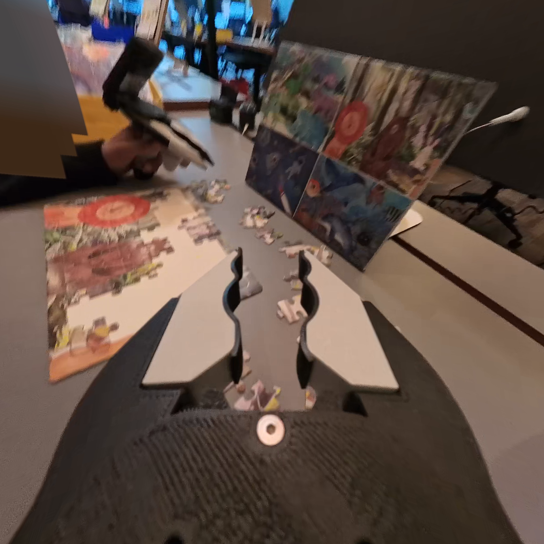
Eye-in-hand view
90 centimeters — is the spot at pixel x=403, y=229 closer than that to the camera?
yep
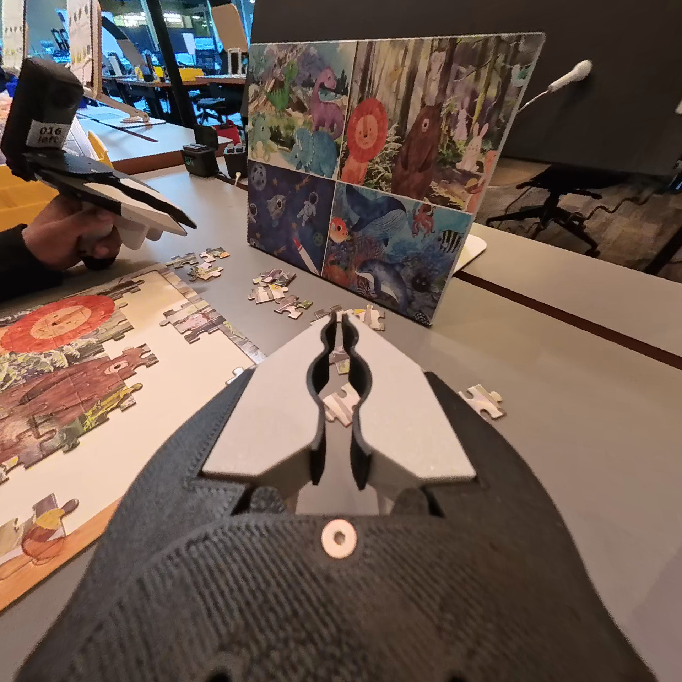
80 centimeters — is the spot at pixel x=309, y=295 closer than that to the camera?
yep
